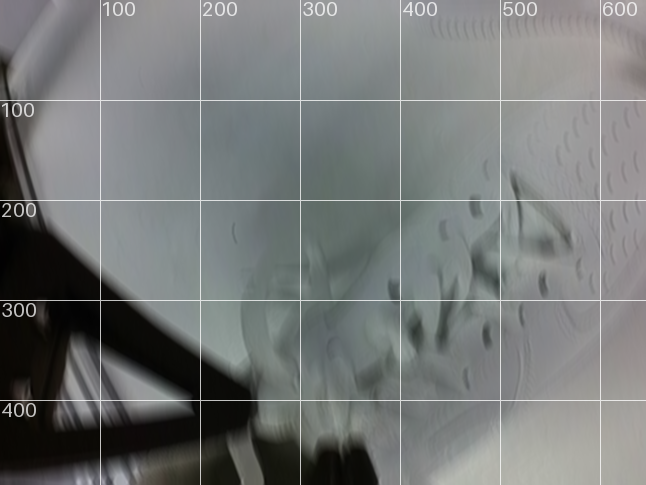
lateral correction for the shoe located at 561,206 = right
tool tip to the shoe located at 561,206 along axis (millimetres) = 61
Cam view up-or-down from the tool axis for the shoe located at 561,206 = up
